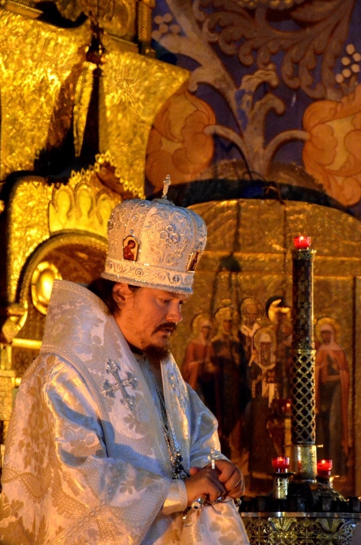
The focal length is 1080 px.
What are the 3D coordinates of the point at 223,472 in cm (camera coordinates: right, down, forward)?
(13, 62, 335)

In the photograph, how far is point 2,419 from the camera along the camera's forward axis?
5837 mm

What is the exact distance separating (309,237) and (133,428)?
9.18 ft

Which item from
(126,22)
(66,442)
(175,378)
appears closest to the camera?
(66,442)

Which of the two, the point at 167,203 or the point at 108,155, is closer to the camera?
the point at 167,203

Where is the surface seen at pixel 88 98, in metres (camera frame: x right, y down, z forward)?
(-0.57, -1.09, 6.74)

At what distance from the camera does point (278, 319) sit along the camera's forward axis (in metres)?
7.23

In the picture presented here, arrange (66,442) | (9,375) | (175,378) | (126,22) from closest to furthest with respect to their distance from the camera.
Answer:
(66,442), (175,378), (9,375), (126,22)

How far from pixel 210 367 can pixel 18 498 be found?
12.6 feet

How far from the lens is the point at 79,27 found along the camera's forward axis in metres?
6.48

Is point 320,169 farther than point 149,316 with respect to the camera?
Yes

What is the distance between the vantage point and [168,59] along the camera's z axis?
7.34 metres

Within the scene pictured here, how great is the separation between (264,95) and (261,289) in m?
1.40

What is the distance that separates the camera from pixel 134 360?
12.1ft

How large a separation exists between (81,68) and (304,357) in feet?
7.40

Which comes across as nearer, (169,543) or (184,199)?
(169,543)

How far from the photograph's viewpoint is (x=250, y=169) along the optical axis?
750cm

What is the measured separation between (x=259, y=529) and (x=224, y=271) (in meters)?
2.30

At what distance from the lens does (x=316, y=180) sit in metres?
7.60

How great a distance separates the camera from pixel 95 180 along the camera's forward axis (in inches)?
257

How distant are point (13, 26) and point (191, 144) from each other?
1737 millimetres

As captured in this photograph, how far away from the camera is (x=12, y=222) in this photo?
19.9 ft

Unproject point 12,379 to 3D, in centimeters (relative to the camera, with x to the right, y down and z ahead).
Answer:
(-92, 59, 594)
